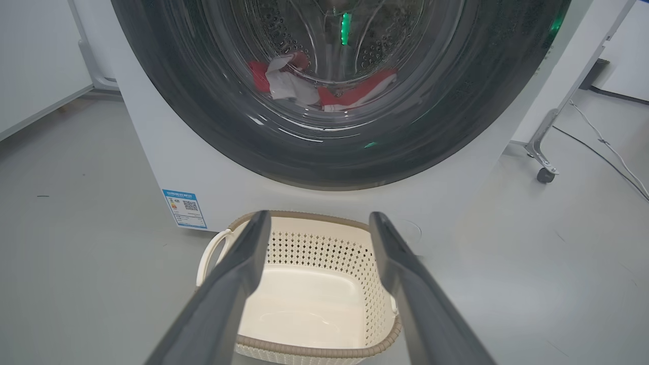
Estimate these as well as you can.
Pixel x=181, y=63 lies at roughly 0.298 m from the camera.
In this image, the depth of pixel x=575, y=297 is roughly 0.544 m.
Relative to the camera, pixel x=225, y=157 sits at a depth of 0.407 m.
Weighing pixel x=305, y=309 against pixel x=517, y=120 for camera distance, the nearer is pixel x=517, y=120.
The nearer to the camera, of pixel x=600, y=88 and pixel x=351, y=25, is pixel x=351, y=25.
